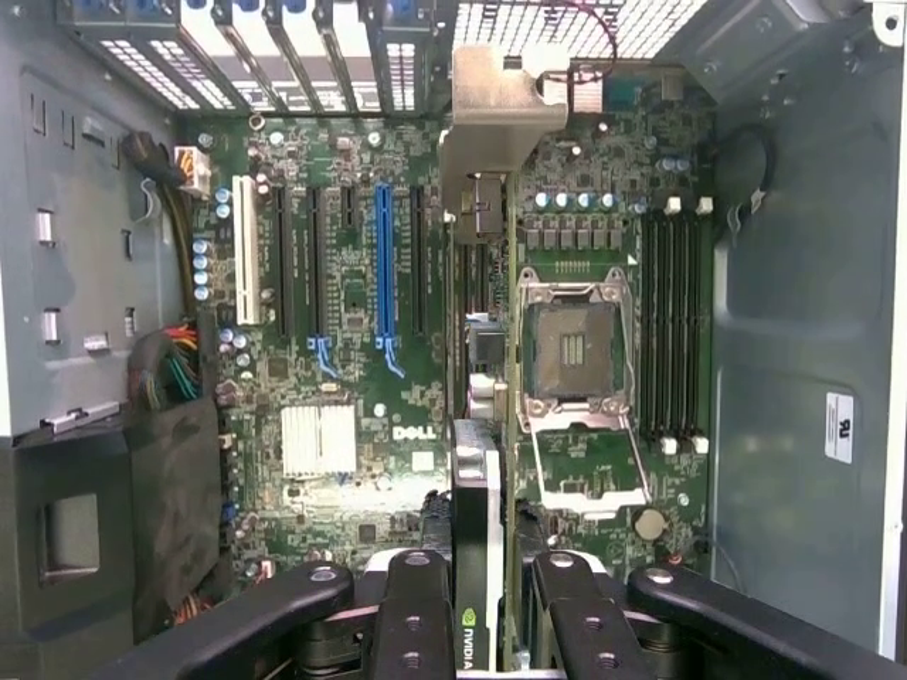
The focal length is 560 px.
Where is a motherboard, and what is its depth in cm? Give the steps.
Position in the image: (335, 275)
Edges: (220, 342), (708, 325)
Size in pixels = √((708 - 220)² + (342 - 325)²) = 488 px
Physical size ≈ 30.3 cm
Depth = focal length × physical size / size in pixels = 560 × 30.3 / 488 = 34.8 cm
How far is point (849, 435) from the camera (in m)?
0.241
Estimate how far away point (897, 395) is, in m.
0.208
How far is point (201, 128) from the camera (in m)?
0.328
